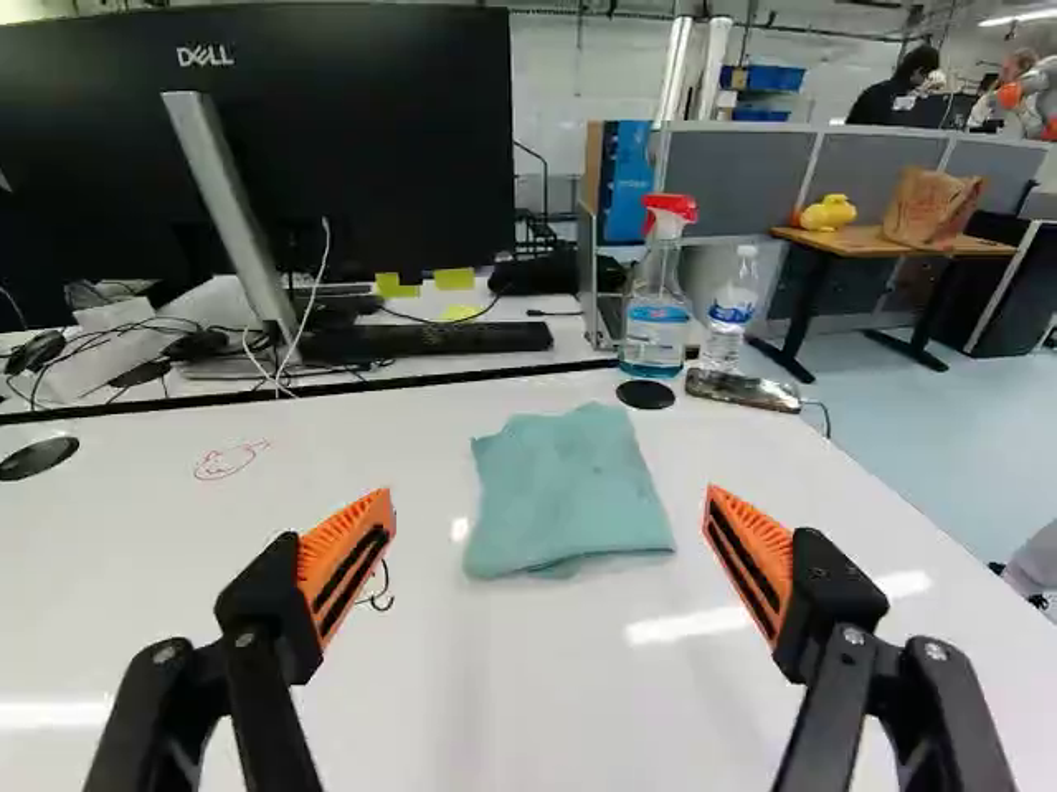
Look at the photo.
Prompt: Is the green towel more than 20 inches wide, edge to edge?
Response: no

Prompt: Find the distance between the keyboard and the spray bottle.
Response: Just about 15.5 inches.

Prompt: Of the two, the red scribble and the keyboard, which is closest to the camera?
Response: The red scribble is closer to the camera.

